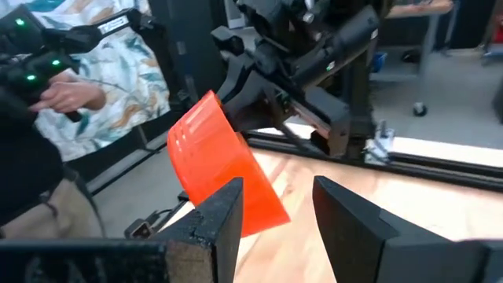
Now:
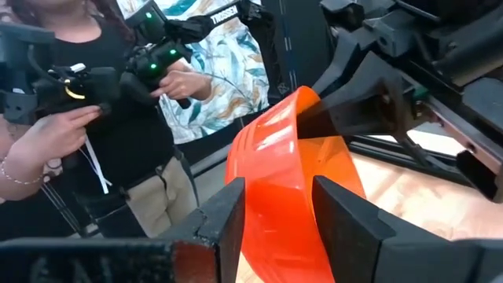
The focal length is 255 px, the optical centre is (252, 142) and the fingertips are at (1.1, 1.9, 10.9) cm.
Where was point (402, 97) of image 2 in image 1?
[275, 99]
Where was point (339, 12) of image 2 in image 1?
[226, 41]
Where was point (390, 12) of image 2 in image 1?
[261, 45]
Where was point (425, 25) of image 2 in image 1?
[282, 54]
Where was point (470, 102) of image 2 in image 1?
[309, 101]
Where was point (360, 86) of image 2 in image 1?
[249, 94]
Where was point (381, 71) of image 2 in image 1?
[261, 83]
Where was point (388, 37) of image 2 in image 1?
[262, 61]
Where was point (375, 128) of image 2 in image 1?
[262, 123]
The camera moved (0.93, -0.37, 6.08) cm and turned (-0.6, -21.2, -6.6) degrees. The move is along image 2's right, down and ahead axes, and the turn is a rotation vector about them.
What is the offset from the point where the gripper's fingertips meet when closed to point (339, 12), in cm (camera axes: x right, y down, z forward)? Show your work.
Same point in image 1: (226, 41)
Lens distortion: small
Corrected for the turn = (226, 41) rotated by (0.6, 21.2, 6.6) degrees = (335, 37)
Shift in y = 37 − 12 = 25 px
Pixels from centre = 37 − 142 = -105 px
Depth = (focal length × move down − pixels from centre × move ahead) ÷ shift = (255 × (-0.37) − (-105) × 6.08) ÷ 25 = (-94.35 − (-638.4)) ÷ 25 = 544.05 ÷ 25 = 21.8 cm
Right of the camera ≈ 7.6 cm
Down from the camera ≈ -11.2 cm
Offset = (right, down, depth) − fingertips = (7.6, -11.2, 21.8) − (1.1, 1.9, 10.9) = (6.5, -13.1, 10.9) cm
Between the fingers? no
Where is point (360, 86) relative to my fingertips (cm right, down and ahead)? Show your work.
Same point in image 1: (249, 94)
Lens distortion: small
Corrected for the turn = (249, 94) rotated by (0.6, 21.2, 6.6) degrees = (354, 93)
Shift in y = 93 − 86 = 7 px, too small to triangulate
Depth by eye ≈ 16.4 cm
Right of the camera = (x − centre x) × depth ÷ focal length = (360 − 252) × 16.4 ÷ 255 = 6.9 cm
Down from the camera = (y − centre y) × depth ÷ focal length = (86 − 142) × 16.4 ÷ 255 = -3.6 cm
Offset = (right, down, depth) − fingertips = (6.9, -3.6, 16.4) − (1.1, 1.9, 10.9) = (5.8, -5.5, 5.5) cm
Between the fingers? no
